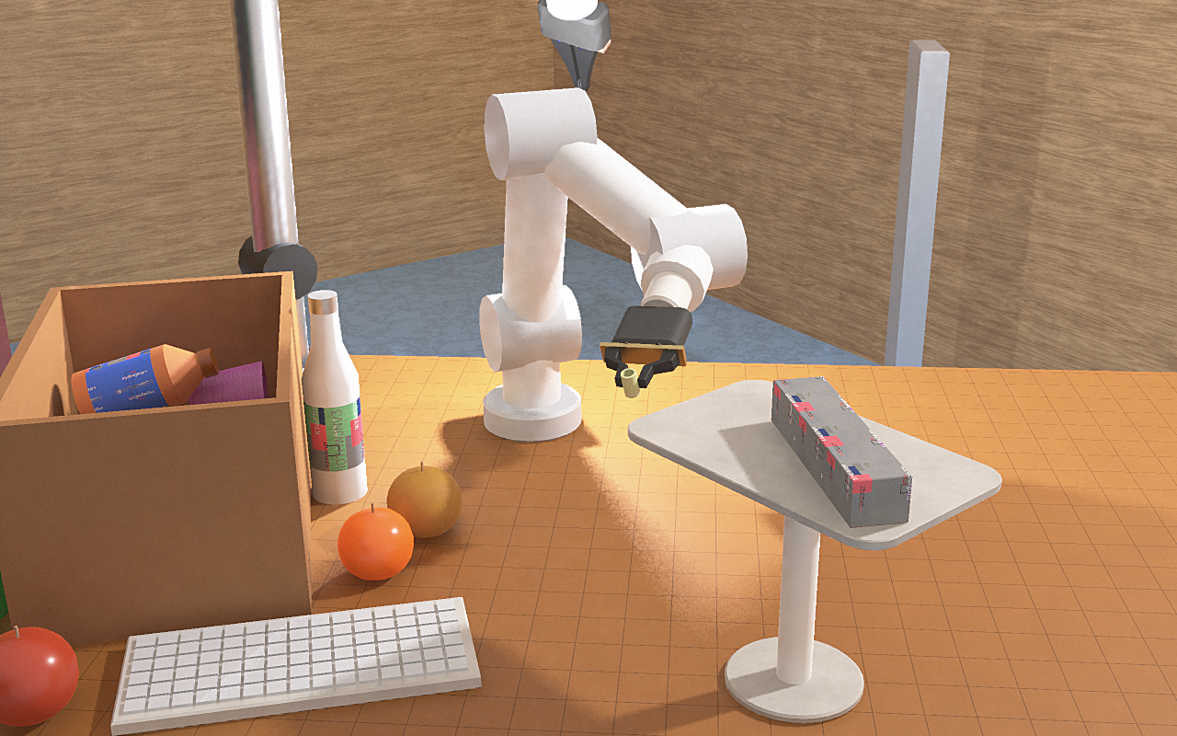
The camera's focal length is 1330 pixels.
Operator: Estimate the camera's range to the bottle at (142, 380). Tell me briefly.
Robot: Depth: 137 cm.
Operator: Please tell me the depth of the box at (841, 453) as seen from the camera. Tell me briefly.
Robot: Roughly 96 cm from the viewpoint.
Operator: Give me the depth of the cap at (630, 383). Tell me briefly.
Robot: About 129 cm from the camera.
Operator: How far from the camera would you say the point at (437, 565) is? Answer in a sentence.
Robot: I'd estimate 132 cm.
